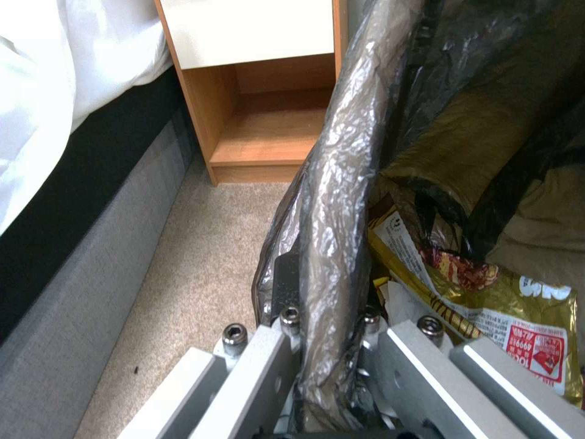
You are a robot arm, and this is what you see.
From the camera's point of view, which is nearer: pixel (240, 207) or pixel (191, 163)?
pixel (240, 207)
How far is pixel (50, 298) from me, looking through this camera? Don't use digits.
fifty-five centimetres
Tell me if pixel (273, 183) is beyond 50 centimetres from the camera.
yep
Answer this for the image: pixel (33, 192) closer to the camera than pixel (88, 414)?
yep
How far is pixel (273, 183) away from pixel (191, 163)? Don't use digits.
thirty-two centimetres
Checking: how far is pixel (33, 192) from pixel (88, 414)? Don't use digits.
forty-six centimetres
Give the depth of pixel (184, 182) relative to the camera. Don't use digits.
one hundred centimetres
